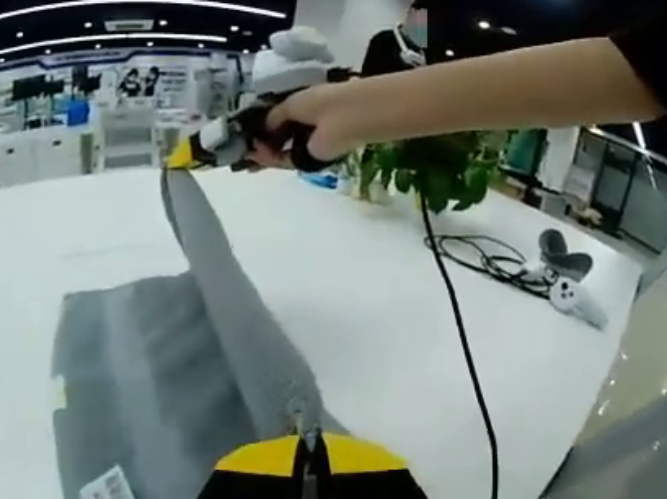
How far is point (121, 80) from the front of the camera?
467.8 cm

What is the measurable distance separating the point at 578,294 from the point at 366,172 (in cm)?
54.0

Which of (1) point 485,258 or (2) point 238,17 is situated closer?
(1) point 485,258

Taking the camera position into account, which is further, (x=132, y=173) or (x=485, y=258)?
(x=132, y=173)

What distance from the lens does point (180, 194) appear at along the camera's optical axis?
29.6 cm

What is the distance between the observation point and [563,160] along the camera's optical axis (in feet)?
15.299

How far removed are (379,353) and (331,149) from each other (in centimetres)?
22.3

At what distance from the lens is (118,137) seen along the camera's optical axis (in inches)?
86.59

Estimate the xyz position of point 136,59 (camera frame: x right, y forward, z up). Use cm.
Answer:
(-339.2, 467.3, 342.3)

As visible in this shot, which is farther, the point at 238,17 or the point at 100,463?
the point at 238,17

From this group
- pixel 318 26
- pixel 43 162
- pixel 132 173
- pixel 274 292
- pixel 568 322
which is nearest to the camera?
pixel 274 292

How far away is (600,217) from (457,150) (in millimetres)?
5890

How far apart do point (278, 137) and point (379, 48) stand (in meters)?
1.563

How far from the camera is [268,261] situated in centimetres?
52.3

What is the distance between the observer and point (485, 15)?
10.603 ft

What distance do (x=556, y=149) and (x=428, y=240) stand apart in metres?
5.462

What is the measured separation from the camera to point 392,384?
325mm

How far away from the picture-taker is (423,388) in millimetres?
324

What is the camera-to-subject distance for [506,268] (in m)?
0.684

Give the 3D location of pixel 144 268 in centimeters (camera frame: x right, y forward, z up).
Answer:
(-26.8, 43.9, -2.2)

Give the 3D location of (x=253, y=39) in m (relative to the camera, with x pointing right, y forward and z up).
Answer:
(-1.432, 5.429, 3.901)

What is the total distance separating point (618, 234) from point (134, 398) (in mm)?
6719

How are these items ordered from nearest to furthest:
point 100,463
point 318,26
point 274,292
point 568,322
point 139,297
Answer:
point 100,463 → point 139,297 → point 274,292 → point 568,322 → point 318,26
